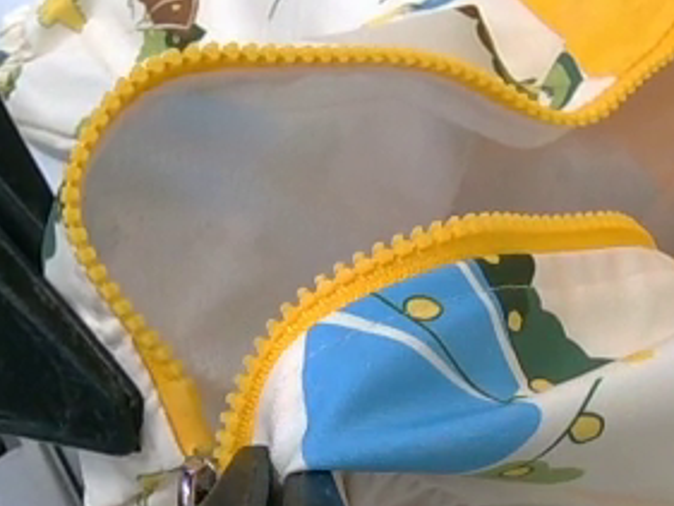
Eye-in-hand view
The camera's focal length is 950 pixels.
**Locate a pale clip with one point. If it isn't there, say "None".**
None

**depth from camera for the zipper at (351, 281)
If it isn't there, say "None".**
roughly 0.153 metres

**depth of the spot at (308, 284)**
roughly 0.181 metres

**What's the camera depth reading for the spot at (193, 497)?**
roughly 0.162 metres

